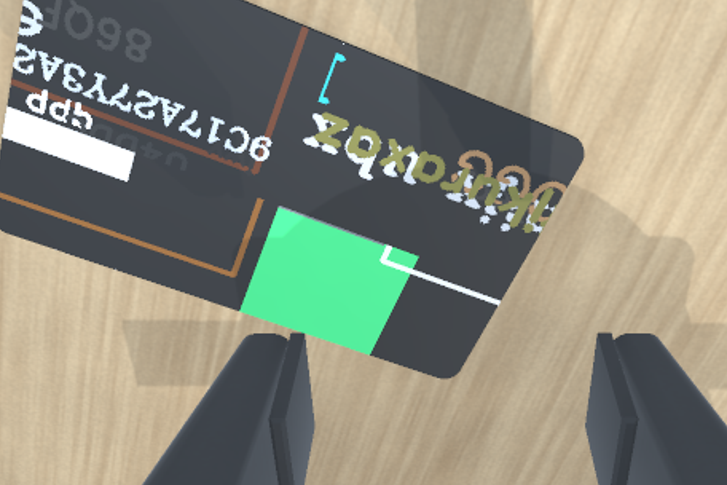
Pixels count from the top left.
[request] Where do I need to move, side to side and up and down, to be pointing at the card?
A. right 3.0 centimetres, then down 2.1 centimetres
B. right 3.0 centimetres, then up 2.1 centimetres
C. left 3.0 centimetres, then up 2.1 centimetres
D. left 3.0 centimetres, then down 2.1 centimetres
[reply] C
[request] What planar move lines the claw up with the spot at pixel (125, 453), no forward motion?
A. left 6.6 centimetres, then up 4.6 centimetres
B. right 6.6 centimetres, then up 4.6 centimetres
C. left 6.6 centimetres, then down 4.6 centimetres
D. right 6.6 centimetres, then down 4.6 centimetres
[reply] C
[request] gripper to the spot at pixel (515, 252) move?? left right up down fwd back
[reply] Right 1.2 centimetres, then up 0.4 centimetres, then forward 2.7 centimetres
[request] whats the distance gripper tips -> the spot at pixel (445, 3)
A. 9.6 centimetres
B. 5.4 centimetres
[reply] B
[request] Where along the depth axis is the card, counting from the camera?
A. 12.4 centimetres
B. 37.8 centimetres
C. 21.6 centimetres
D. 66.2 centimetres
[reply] A
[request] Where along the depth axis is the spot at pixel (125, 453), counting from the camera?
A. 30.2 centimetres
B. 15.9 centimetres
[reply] B
